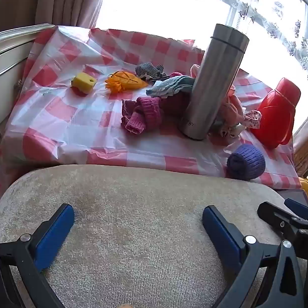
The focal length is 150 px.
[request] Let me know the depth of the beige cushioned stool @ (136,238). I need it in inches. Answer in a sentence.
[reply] The range from the camera to the beige cushioned stool @ (136,238) is 3.7 in.
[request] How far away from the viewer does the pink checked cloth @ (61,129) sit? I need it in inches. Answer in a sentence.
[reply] The pink checked cloth @ (61,129) has a depth from the camera of 8.8 in.
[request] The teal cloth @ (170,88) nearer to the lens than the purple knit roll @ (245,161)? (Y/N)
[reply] N.
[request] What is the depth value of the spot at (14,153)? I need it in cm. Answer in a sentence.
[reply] The spot at (14,153) is at a depth of 16.8 cm.
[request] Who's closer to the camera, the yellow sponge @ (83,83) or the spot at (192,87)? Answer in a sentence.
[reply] Of the yellow sponge @ (83,83) and the spot at (192,87), the camera is closer to the spot at (192,87).
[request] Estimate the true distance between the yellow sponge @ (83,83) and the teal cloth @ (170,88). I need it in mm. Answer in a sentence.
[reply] The 3D distance between the yellow sponge @ (83,83) and the teal cloth @ (170,88) comes to 200 mm.
